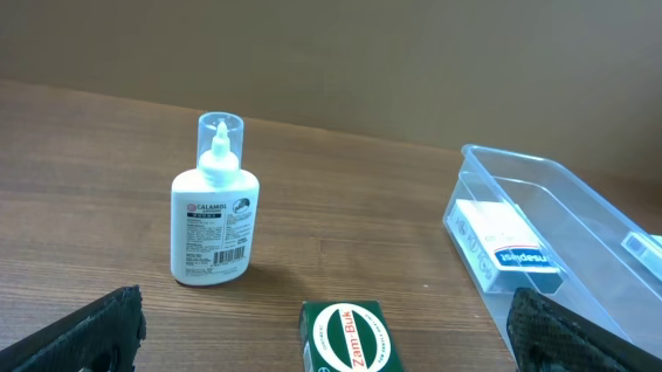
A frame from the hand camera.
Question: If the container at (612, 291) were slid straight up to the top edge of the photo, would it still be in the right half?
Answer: Yes.

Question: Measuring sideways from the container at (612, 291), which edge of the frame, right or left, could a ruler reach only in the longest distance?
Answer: Left.

